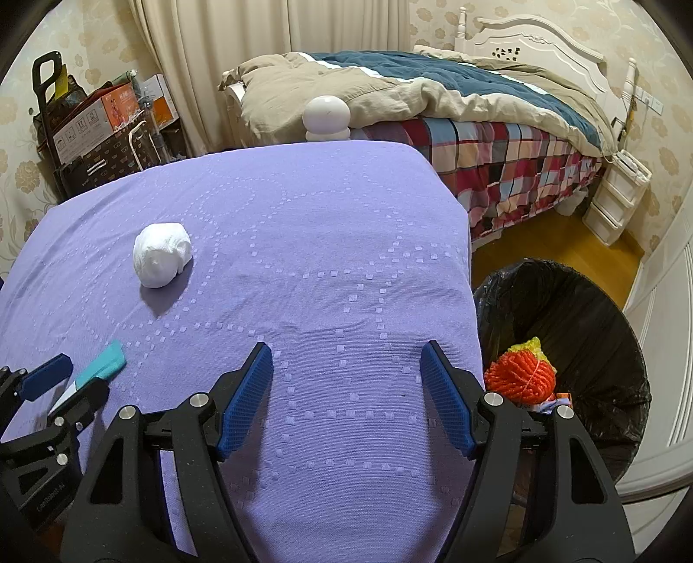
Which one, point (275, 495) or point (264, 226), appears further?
point (264, 226)

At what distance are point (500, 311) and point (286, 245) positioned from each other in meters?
0.232

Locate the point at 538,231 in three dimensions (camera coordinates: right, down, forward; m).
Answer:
(0.980, -0.243, 1.101)

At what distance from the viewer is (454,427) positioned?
72 mm

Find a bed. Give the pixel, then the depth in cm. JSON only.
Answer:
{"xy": [433, 100], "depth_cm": 34.5}

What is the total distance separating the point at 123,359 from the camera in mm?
116

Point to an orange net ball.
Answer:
(520, 377)

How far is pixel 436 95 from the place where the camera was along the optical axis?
343 millimetres

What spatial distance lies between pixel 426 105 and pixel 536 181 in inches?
22.60

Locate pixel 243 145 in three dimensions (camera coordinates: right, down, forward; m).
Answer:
(-0.627, -0.808, 1.389)

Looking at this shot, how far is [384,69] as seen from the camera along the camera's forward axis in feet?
1.554

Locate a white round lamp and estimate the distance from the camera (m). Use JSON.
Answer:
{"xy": [326, 116], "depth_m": 0.273}

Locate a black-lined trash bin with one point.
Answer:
(576, 329)

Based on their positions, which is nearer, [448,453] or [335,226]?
[448,453]

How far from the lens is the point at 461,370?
0.091m

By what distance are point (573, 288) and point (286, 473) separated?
0.348 m

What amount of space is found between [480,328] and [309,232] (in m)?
0.174

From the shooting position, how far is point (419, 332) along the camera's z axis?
12.6 cm

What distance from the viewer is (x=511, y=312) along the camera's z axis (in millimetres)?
276

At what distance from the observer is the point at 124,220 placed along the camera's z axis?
0.215m

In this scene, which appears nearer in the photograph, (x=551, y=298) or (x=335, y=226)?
(x=335, y=226)
